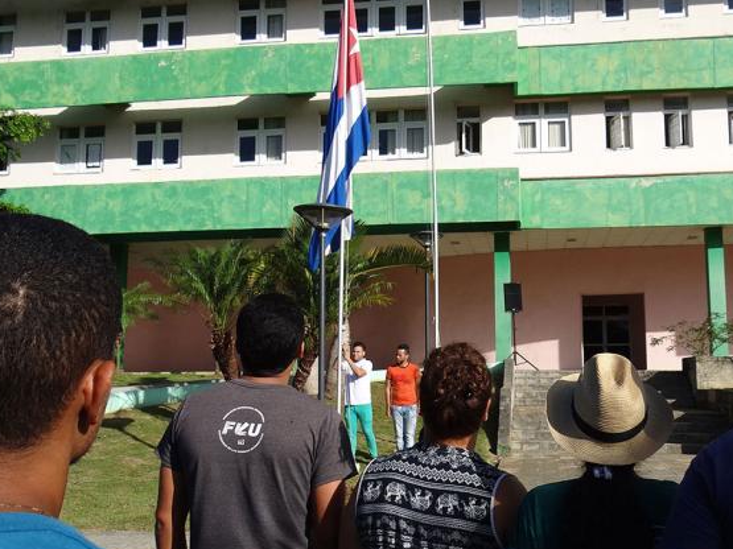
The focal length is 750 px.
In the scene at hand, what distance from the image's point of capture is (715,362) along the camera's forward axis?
45.0ft

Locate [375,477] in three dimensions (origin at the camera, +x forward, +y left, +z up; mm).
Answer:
(2501, -32, -677)

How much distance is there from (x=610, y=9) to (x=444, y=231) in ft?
24.1

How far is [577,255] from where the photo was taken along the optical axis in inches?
829

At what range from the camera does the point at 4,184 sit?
21470 millimetres

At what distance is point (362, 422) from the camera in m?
10.5

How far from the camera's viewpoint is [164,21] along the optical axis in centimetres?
2139

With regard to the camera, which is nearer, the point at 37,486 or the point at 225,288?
the point at 37,486

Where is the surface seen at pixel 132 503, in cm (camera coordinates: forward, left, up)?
(914, 277, -273)

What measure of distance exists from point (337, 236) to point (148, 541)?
4.16m

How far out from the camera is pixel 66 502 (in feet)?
30.1

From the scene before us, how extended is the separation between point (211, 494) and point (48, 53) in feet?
71.9

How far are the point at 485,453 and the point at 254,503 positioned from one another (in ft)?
32.4

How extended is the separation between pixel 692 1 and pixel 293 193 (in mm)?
11279

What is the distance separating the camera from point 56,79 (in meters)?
20.6

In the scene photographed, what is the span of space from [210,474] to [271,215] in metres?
16.3

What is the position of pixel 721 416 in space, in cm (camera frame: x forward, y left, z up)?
(1280, -628, -251)

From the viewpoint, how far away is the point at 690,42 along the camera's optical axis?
1766cm

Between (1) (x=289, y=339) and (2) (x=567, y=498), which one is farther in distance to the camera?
(1) (x=289, y=339)

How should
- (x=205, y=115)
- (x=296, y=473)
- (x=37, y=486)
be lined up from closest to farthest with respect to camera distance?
(x=37, y=486) → (x=296, y=473) → (x=205, y=115)

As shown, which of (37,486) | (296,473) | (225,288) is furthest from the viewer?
(225,288)

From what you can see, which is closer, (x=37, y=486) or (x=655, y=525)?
(x=37, y=486)

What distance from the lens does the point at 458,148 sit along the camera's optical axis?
19155mm
